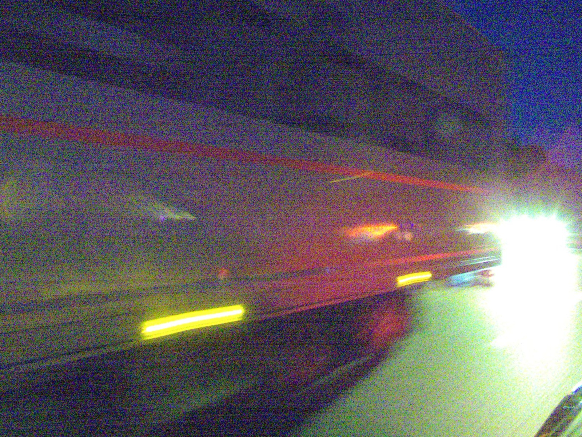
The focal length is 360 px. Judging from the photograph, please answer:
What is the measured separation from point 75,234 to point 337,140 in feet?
6.90

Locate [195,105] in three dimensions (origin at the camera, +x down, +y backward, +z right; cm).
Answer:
(-68, -223, -59)

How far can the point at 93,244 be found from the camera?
1.84m

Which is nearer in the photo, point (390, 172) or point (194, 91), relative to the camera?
point (194, 91)

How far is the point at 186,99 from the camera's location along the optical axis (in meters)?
2.18

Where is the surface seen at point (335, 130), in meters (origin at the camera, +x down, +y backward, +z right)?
(-0.72, -3.07, 0.38)

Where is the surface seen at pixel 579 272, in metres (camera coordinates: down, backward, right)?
(1.40, -9.81, 7.82)

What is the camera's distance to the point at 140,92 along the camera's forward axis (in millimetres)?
1991

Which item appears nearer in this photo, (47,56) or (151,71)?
(47,56)

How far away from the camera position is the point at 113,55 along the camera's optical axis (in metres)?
1.87

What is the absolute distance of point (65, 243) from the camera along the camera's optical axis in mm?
1763

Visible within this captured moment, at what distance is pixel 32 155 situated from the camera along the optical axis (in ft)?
5.50

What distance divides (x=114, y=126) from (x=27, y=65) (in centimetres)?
43

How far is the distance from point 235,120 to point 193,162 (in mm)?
422

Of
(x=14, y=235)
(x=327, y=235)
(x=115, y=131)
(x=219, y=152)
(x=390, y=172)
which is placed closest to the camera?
(x=14, y=235)

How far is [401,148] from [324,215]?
1350 millimetres

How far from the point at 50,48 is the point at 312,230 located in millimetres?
1987

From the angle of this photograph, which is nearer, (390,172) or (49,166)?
(49,166)

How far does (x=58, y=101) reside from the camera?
1.74 metres

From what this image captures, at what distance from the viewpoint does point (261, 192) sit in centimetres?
256

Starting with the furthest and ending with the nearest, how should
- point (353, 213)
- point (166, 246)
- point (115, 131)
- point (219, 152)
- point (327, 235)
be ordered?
point (353, 213) → point (327, 235) → point (219, 152) → point (166, 246) → point (115, 131)

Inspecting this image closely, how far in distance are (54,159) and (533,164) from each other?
273 feet

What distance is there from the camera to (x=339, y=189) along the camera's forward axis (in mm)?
3127
